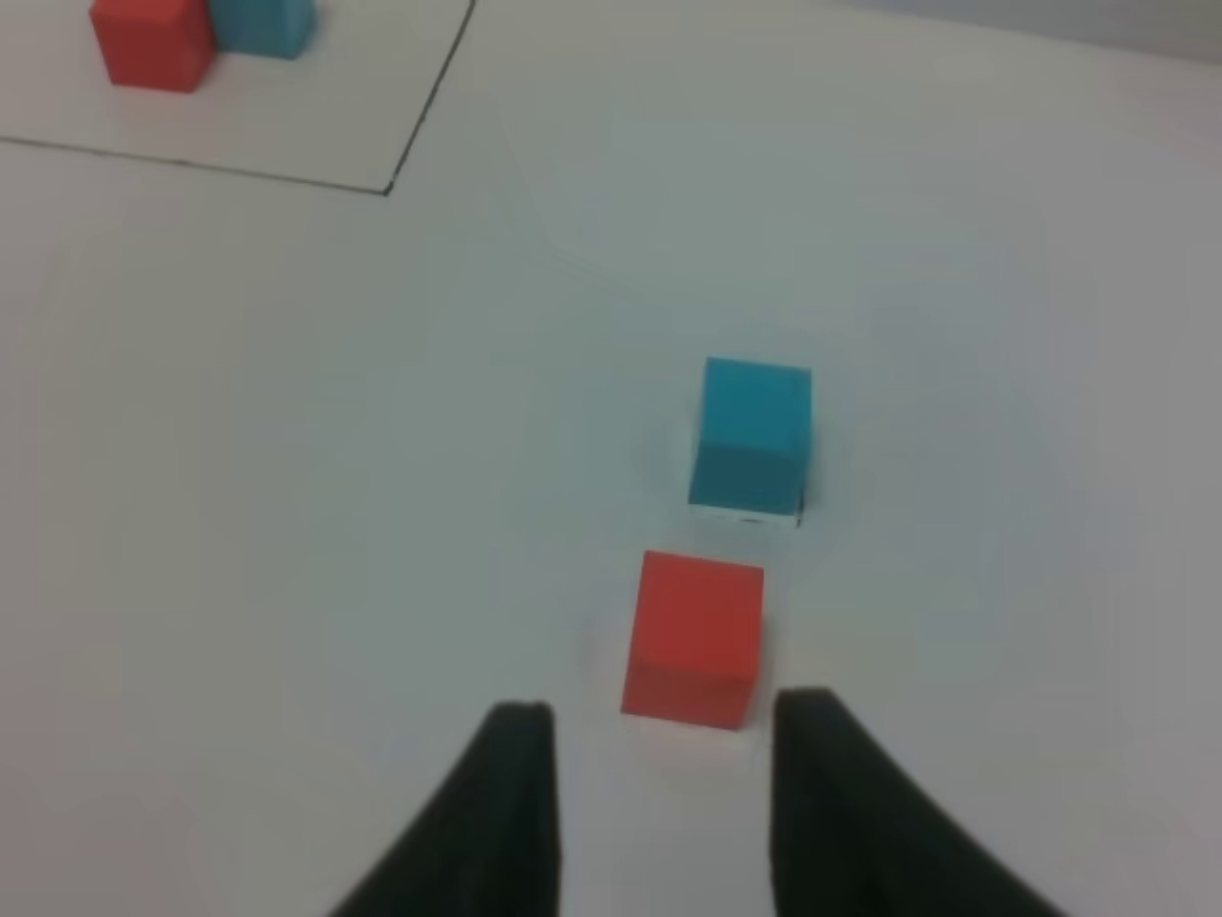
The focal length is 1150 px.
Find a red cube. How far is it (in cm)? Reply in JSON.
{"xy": [694, 637], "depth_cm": 34.6}
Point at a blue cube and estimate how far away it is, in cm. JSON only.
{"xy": [753, 436], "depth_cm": 40.1}
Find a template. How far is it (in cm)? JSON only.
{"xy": [155, 39], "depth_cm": 52.6}
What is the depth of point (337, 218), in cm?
51.3
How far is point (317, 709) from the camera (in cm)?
36.4
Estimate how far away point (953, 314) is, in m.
0.50
